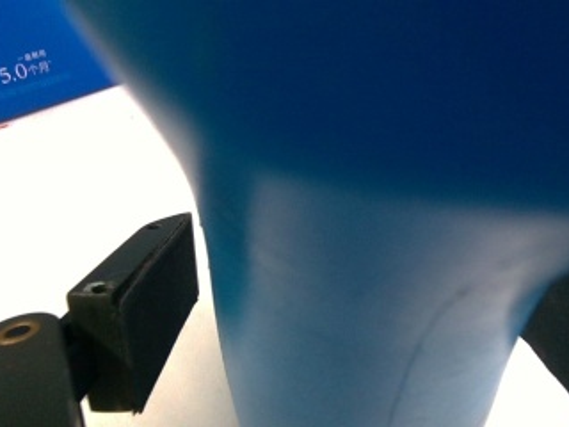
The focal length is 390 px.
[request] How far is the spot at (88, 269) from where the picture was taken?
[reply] 190 mm
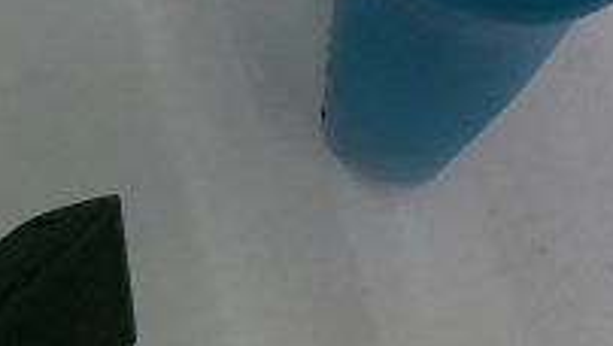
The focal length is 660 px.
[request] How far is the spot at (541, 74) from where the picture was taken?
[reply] 220 mm
